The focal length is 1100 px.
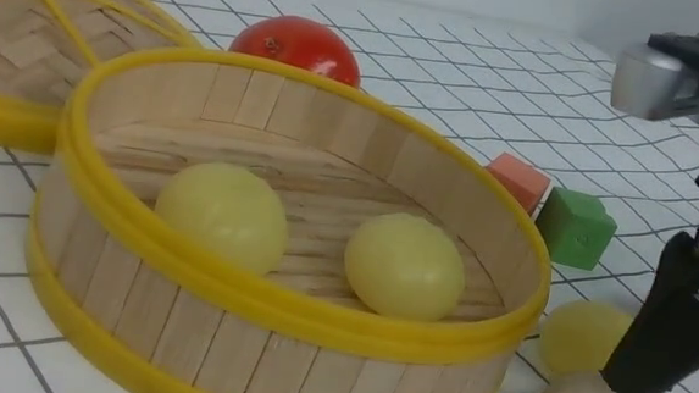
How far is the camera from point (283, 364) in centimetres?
40.0

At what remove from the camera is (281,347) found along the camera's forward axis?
0.397 metres

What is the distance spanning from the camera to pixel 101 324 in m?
0.418

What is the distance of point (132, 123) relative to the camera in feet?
1.685

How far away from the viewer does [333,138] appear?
58.4cm

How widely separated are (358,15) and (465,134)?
200mm

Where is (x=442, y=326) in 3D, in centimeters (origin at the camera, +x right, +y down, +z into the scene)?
(3.5, 4.9, 41.0)

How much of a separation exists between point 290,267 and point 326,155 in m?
0.122

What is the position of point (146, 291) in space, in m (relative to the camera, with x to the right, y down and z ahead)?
(-0.072, 0.034, 0.403)

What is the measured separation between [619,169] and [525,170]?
0.255 metres

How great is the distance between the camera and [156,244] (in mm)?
396

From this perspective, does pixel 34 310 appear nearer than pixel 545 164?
Yes

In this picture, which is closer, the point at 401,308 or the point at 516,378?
the point at 401,308

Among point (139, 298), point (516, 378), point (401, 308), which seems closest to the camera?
point (139, 298)

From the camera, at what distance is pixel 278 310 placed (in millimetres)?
392

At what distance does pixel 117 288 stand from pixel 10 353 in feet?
0.146

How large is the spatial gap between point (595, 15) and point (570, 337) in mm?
752

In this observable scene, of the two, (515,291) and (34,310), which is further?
(515,291)

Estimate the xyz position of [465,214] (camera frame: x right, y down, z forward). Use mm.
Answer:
(59, 9, 562)

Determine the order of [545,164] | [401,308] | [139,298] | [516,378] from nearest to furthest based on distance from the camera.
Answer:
[139,298] < [401,308] < [516,378] < [545,164]

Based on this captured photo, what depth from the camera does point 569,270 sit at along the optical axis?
2.164ft

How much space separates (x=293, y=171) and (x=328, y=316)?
0.568ft

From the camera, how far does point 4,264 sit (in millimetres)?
453
